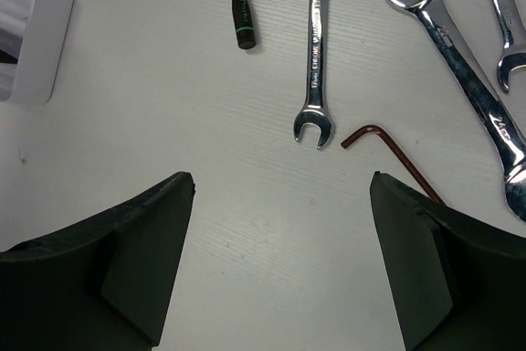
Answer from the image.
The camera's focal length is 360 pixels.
Query: If a cloth is pulled across the picture starting from the left edge, which gets covered first: the small silver wrench at x=521, y=53 or the stored screwdriver at x=241, y=8?
Result: the stored screwdriver
Query: Someone directly behind the camera, looking where it looks, wants to face the small silver wrench at x=521, y=53. Should they turn right or left?
Result: right
